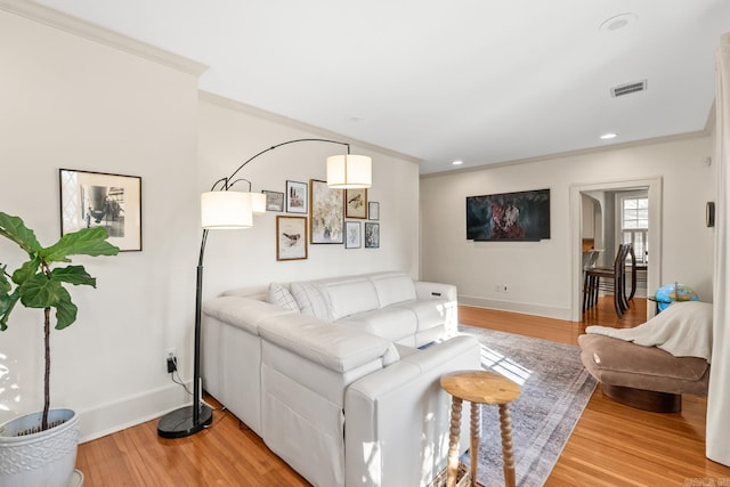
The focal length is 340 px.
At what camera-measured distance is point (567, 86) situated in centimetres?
293

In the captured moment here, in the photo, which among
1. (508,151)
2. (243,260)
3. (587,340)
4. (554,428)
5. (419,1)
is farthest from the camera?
(508,151)

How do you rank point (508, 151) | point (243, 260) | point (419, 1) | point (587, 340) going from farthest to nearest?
point (508, 151), point (243, 260), point (587, 340), point (419, 1)

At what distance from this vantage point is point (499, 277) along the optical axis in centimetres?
604

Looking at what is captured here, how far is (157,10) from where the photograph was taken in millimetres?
1981

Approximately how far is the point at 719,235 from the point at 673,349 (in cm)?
90

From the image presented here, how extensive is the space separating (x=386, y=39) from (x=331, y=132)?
1.96 metres

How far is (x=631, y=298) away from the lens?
6.32 meters

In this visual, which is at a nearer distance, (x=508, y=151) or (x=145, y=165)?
(x=145, y=165)

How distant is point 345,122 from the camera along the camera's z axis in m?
3.83

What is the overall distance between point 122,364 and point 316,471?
5.24 ft

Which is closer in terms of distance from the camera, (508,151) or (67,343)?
(67,343)

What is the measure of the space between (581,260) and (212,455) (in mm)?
5458

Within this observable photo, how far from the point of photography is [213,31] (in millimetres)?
2178

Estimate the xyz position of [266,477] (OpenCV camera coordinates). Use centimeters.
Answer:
(-54, 127, 184)

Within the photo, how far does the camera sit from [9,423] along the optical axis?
5.56 feet

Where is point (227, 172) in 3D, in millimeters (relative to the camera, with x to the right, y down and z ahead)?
(-1313, -675, 3227)

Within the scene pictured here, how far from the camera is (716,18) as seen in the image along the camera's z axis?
2023 mm

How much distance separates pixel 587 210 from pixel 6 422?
841cm

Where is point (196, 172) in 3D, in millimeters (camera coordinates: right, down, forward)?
(-1343, -565, 2697)

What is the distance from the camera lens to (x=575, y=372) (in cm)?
329

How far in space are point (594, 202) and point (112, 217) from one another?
8754mm

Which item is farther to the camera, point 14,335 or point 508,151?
point 508,151
